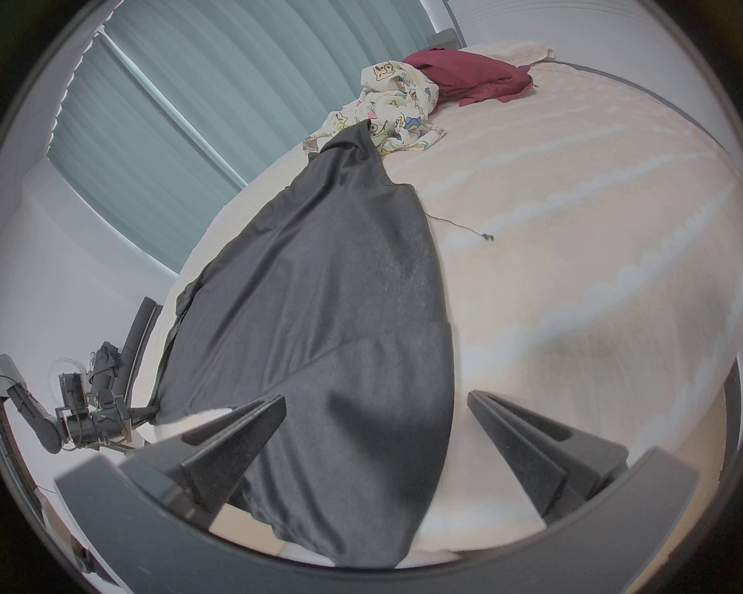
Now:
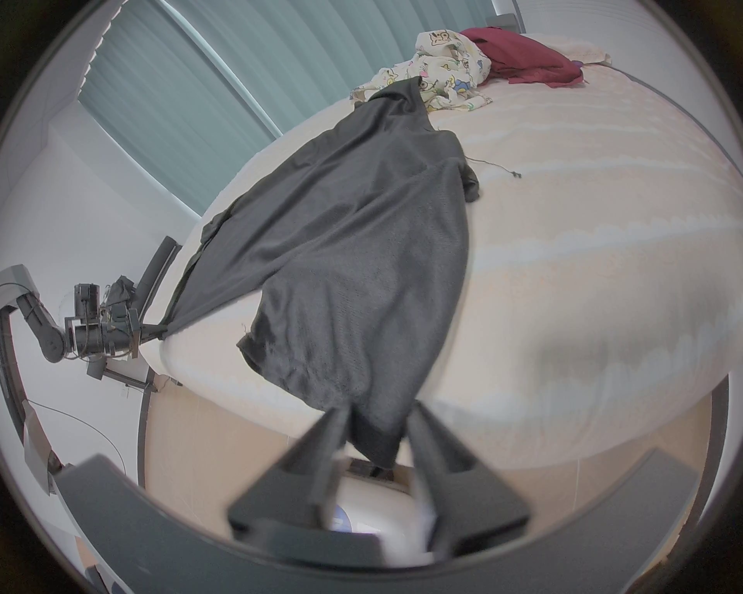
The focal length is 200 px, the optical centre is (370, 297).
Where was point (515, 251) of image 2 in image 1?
[496, 348]
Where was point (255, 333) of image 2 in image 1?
hidden
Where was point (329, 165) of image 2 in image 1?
[288, 233]
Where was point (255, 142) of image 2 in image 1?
[222, 193]
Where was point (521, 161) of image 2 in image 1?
[491, 213]
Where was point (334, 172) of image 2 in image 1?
[294, 242]
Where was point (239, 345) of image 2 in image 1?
hidden
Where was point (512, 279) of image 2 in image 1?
[495, 384]
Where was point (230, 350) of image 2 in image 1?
hidden
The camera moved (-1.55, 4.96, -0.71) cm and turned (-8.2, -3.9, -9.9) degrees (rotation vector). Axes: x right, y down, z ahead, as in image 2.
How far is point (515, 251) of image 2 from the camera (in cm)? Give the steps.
In image 1: (496, 348)
Lens distortion: too large to triangulate
Estimated depth ≈ 9.5 cm
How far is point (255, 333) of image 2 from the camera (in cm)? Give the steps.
In image 1: hidden, so can't triangulate
Estimated depth ≈ 17.6 cm
